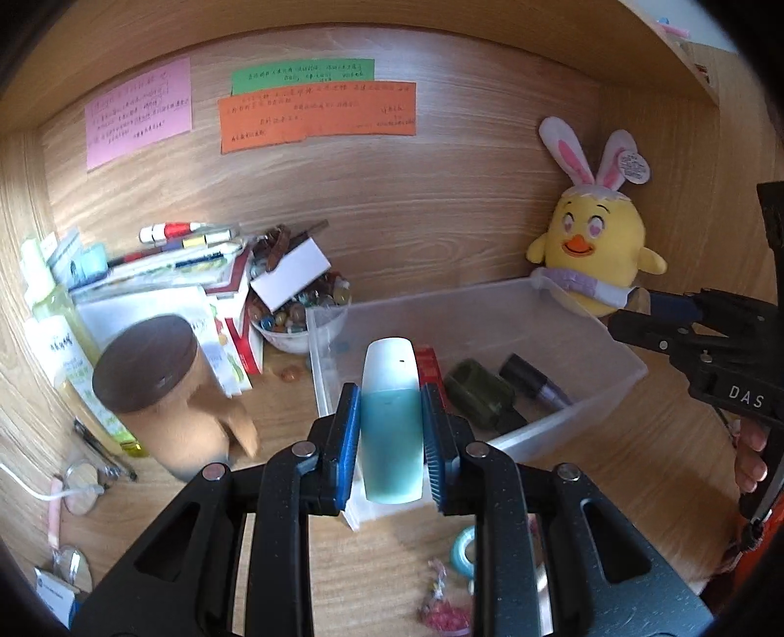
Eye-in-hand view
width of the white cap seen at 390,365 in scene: 0.8 inches
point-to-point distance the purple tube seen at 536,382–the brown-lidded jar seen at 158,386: 11.3 inches
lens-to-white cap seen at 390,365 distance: 4.7 inches
